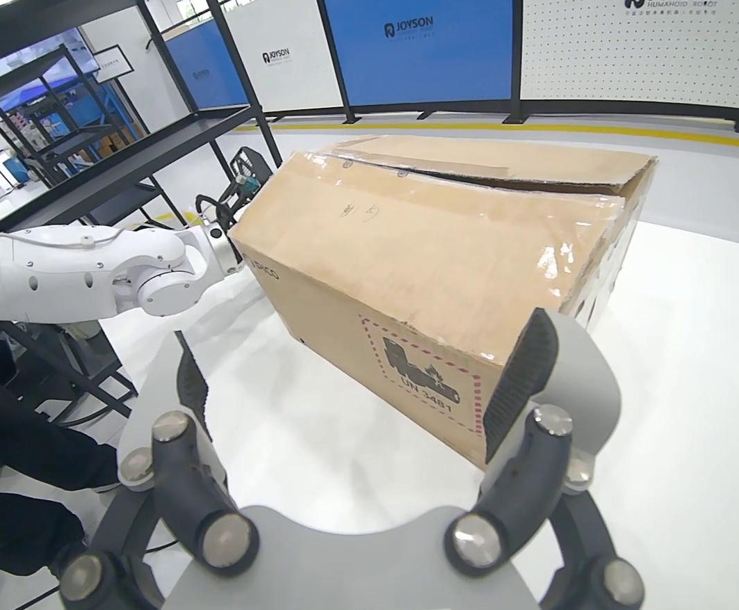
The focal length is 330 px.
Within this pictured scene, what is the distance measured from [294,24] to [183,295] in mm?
3325

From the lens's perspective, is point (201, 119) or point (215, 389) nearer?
point (215, 389)

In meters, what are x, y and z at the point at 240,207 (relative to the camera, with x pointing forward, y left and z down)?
(0.414, 0.163, -0.116)

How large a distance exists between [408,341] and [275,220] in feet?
0.60

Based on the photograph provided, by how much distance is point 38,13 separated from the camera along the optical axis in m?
0.55

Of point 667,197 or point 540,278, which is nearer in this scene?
point 540,278

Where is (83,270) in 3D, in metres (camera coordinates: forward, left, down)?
(0.357, 0.316, -0.035)

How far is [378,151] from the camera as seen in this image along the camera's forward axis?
340 millimetres

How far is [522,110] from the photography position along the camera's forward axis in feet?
7.26

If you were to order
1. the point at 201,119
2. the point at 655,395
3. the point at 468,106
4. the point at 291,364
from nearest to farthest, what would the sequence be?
the point at 655,395 → the point at 291,364 → the point at 201,119 → the point at 468,106

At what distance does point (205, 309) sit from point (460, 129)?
7.582 ft

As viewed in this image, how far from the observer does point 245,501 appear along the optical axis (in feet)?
1.05

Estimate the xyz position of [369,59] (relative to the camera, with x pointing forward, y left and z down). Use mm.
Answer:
(2593, 16, -1933)

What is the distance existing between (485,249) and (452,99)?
2.74m

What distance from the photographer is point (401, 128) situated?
2.56 meters

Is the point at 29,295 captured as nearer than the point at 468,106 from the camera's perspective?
Yes

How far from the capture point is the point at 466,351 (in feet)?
0.58

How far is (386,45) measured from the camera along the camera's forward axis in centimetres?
242.5

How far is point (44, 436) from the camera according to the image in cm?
71.8

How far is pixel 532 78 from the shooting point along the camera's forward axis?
204.0 cm

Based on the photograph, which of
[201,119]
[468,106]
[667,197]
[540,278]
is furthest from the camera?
[468,106]

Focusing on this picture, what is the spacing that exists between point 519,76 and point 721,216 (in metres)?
1.45

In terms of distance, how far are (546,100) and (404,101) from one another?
1.10 meters
